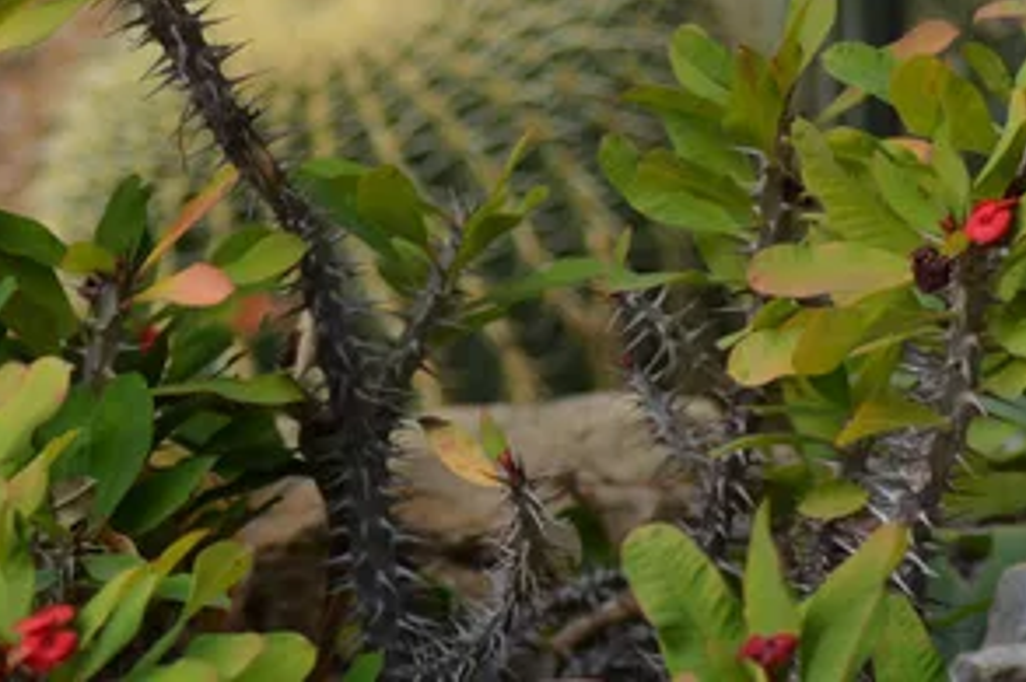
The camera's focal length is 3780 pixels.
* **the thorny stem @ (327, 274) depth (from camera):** 1.24 meters.
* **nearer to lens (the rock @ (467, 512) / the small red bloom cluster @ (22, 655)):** The small red bloom cluster.
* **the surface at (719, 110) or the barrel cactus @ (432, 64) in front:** The surface at (719, 110).
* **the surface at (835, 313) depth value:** 1.13 meters.
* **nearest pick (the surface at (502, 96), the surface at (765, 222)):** The surface at (765, 222).
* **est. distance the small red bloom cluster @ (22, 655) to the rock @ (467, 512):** 0.48 meters.
